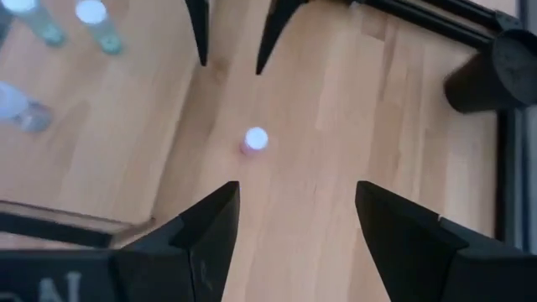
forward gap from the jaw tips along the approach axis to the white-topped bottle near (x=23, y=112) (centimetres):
14.4
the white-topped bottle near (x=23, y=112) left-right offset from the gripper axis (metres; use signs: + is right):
-0.236
